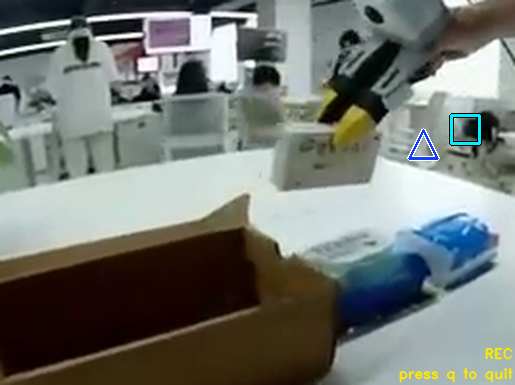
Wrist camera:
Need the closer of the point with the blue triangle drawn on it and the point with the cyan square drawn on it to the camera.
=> point with the blue triangle drawn on it
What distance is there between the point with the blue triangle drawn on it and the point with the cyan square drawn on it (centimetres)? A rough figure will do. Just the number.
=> 232
